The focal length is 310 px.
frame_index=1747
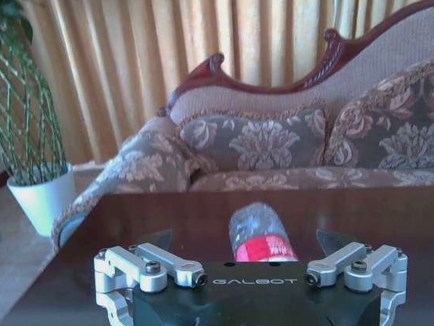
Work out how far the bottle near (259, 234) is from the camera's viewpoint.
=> Approximately 0.31 m.
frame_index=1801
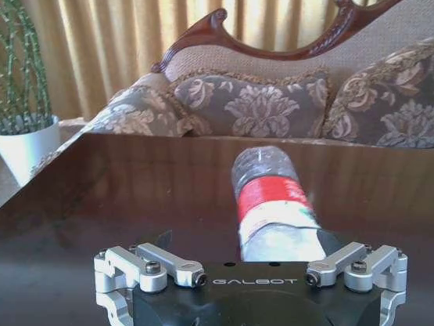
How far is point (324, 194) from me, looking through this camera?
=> About 0.34 m.
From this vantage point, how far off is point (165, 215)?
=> Roughly 0.32 m from the viewpoint.
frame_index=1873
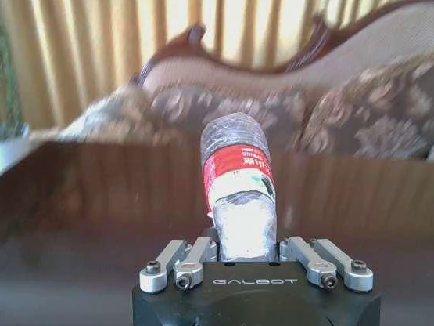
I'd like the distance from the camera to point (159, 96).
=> About 1.34 m.
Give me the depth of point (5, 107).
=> 1.60 m.
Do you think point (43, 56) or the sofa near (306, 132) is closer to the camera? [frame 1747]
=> The sofa near (306, 132) is closer.
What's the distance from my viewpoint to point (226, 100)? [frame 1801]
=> Around 1.33 m.
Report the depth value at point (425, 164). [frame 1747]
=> About 1.29 m from the camera.
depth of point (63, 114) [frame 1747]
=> Point (63, 114) sits about 2.31 m away.
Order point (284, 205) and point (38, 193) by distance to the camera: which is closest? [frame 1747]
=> Point (284, 205) sits closer.
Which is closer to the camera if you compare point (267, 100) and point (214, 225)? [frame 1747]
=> Going with point (214, 225).
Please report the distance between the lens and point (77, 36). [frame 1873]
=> Around 2.00 m.
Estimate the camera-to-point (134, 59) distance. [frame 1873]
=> Maybe 2.09 m.
